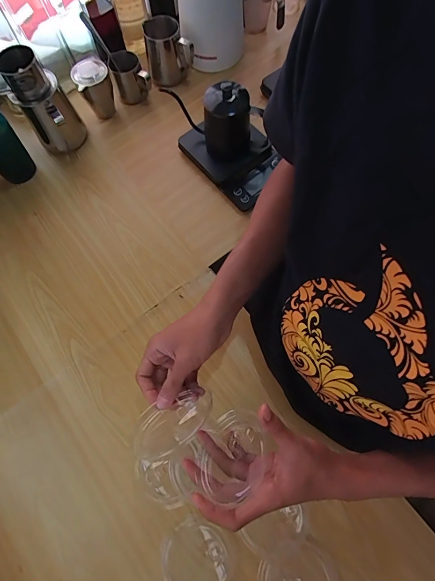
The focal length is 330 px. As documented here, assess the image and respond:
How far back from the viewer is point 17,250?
582 millimetres

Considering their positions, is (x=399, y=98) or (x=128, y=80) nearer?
(x=399, y=98)

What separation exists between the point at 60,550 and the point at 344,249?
53.1cm

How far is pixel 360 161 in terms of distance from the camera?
376mm

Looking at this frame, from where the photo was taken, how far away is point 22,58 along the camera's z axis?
529 mm

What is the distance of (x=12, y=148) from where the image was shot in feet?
1.949

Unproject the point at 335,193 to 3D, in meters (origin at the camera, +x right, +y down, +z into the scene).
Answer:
(0.138, -0.113, 0.391)

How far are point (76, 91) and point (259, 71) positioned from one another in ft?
1.254

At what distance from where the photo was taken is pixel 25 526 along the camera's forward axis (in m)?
0.442

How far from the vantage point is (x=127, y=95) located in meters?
0.661

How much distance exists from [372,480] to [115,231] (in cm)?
51.3

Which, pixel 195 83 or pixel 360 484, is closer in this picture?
pixel 360 484

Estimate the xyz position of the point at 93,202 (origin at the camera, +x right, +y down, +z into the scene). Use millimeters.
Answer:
(-222, -158, 601)

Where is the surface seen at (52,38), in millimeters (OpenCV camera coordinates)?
(-316, -483, 640)

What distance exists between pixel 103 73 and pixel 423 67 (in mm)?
517

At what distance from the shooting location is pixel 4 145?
583mm

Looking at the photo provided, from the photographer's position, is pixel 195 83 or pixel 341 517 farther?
pixel 195 83

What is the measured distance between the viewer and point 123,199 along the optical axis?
60.4 cm

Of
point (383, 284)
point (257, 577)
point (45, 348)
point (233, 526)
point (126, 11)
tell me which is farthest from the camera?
point (126, 11)

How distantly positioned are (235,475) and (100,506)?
20.7 cm

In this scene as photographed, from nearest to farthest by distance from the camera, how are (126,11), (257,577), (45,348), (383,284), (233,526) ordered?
(383,284), (233,526), (257,577), (45,348), (126,11)

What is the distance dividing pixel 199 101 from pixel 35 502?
28.67 inches

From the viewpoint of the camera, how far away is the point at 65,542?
1.441 feet
